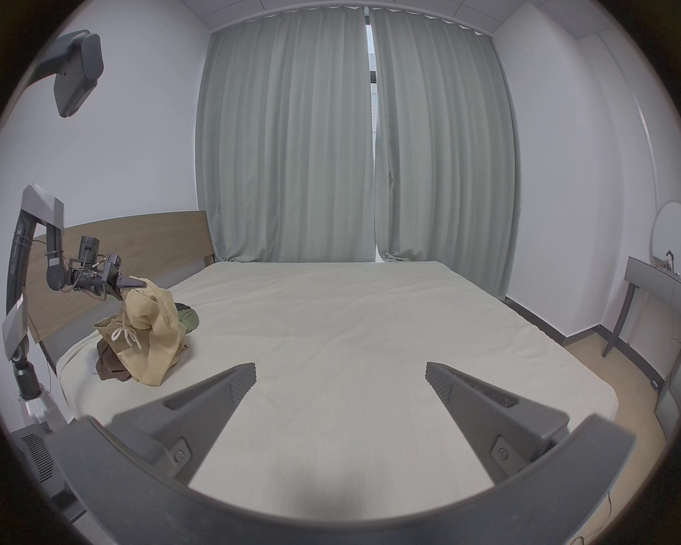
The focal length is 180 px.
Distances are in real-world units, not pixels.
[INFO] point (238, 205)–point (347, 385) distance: 155 cm
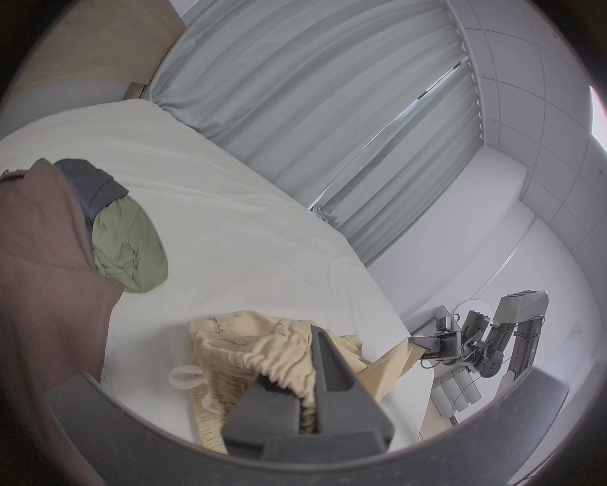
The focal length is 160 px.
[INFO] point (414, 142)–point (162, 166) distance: 176 cm
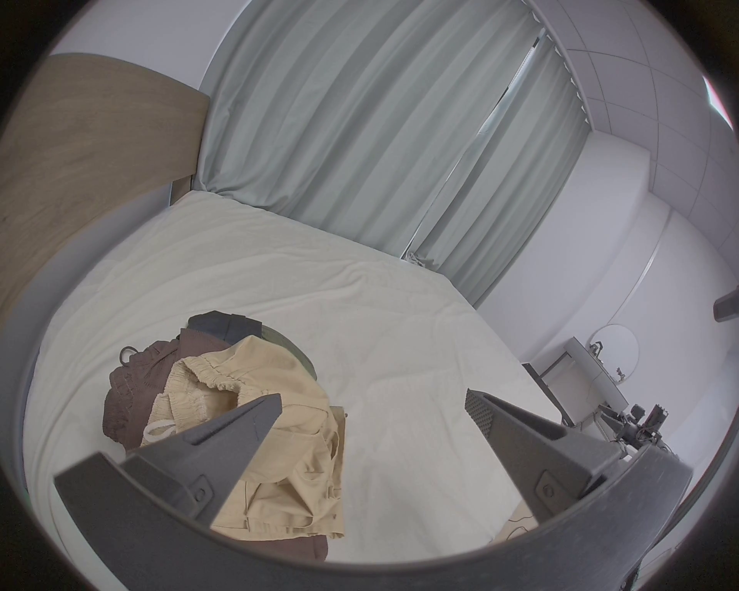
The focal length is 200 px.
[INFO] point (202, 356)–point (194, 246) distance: 47 cm
